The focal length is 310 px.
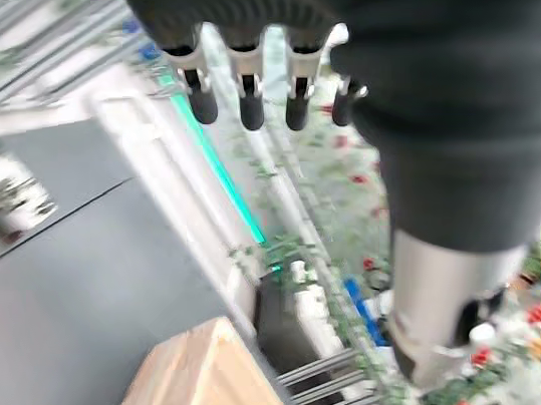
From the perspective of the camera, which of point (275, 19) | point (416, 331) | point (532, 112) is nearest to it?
point (532, 112)

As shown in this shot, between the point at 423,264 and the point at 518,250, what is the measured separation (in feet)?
0.07

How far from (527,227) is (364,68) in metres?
0.05

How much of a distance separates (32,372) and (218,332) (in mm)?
234

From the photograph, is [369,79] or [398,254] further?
[398,254]

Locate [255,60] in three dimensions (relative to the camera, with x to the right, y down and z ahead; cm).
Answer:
(-0.6, -6.2, 14.5)

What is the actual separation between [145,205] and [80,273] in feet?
0.91

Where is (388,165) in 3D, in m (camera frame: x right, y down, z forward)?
(0.027, -0.008, 0.071)

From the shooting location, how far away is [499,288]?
3.07 inches

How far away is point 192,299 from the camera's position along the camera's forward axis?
0.73 metres

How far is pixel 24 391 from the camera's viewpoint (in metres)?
0.34

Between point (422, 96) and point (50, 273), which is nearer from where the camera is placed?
point (422, 96)

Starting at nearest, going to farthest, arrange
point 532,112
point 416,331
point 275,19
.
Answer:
1. point 532,112
2. point 275,19
3. point 416,331

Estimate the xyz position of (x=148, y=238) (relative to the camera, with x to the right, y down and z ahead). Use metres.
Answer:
(-0.261, 0.077, 0.685)

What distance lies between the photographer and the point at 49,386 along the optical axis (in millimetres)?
362

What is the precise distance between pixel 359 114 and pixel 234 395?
61.3 centimetres

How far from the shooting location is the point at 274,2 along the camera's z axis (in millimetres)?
67

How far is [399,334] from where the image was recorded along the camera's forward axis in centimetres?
10.6

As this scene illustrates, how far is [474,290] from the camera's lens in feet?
0.26

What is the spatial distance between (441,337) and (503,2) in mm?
90

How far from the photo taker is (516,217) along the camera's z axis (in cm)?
6.3

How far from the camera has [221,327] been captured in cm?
51.1

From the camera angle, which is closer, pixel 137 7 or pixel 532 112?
pixel 532 112
